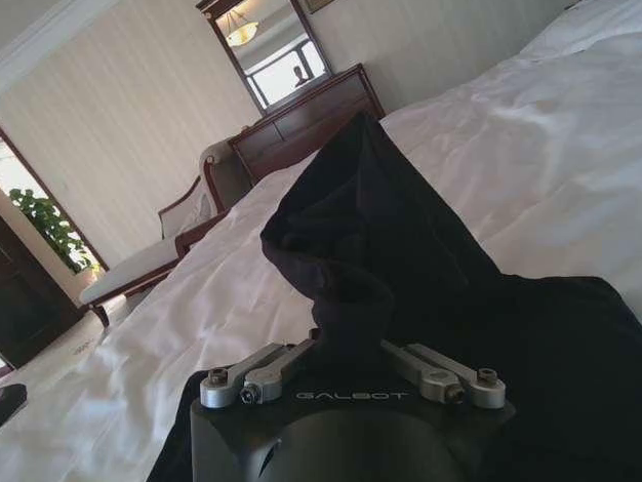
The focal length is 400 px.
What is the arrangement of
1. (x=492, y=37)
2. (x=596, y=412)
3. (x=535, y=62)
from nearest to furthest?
(x=596, y=412)
(x=535, y=62)
(x=492, y=37)

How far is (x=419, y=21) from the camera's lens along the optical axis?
3037 mm

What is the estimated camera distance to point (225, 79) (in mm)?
3354

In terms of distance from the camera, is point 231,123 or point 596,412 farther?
point 231,123

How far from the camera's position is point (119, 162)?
3745mm

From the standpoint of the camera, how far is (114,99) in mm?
3528

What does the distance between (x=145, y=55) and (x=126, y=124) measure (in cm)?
62.7

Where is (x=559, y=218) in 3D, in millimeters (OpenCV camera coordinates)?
(205, -19, 345)

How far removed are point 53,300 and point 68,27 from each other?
2.76 meters

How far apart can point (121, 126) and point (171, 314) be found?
3554 millimetres

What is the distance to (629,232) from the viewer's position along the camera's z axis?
11.47 inches

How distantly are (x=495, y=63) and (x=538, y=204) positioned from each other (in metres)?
3.19

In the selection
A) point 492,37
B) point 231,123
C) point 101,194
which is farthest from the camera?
point 101,194

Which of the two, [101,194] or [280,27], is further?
[101,194]

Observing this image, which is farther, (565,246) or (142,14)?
(142,14)

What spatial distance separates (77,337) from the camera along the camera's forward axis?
3.77m

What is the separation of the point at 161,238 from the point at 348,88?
2.38m

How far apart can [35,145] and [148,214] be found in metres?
1.22

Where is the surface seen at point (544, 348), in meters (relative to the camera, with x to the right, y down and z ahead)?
(0.121, 0.058, 0.217)

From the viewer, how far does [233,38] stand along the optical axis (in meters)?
3.20

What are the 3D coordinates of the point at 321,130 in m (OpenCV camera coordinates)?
(0.003, -0.810, 2.958)

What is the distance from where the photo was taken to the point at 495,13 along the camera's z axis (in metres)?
2.95

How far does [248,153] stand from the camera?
3103 millimetres
